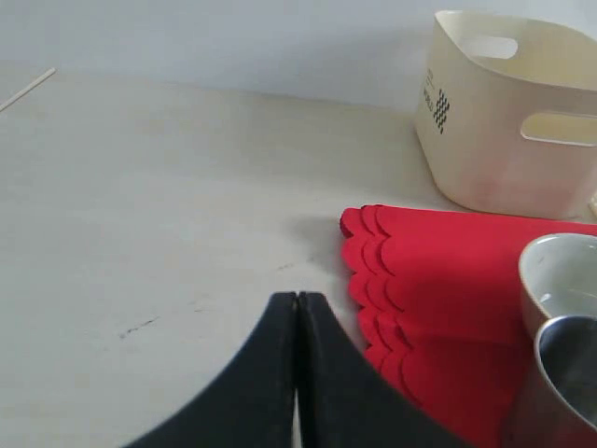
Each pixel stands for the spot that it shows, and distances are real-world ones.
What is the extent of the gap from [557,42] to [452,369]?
0.459 m

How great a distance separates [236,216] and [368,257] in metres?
0.132

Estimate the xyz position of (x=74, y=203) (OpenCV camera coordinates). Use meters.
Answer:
(-0.203, 0.001, 0.423)

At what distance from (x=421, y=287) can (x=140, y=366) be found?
20.7 centimetres

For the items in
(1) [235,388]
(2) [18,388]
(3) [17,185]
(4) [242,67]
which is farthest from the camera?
(4) [242,67]

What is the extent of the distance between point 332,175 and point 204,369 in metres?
0.265

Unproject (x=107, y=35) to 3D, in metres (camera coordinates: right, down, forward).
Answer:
(-0.260, -0.230, 0.637)

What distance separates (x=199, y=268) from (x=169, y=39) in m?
0.395

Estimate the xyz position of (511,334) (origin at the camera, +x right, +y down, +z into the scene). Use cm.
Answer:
(15.2, 9.3, 32.7)

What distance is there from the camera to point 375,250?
0.381 meters

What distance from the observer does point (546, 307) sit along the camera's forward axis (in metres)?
0.333

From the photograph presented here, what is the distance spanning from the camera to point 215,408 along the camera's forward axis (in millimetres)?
67

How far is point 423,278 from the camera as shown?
0.360 m

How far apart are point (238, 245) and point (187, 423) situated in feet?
1.096

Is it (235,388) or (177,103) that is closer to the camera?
(235,388)

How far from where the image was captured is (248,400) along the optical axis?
70 millimetres

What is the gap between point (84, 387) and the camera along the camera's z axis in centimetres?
28.0

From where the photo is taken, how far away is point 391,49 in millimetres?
622

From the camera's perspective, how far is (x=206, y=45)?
0.635 metres

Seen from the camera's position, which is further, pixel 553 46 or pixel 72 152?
pixel 553 46

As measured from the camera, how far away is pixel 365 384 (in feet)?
0.249

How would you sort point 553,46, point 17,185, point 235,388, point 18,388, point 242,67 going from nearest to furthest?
1. point 235,388
2. point 18,388
3. point 17,185
4. point 553,46
5. point 242,67

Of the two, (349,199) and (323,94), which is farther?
(323,94)
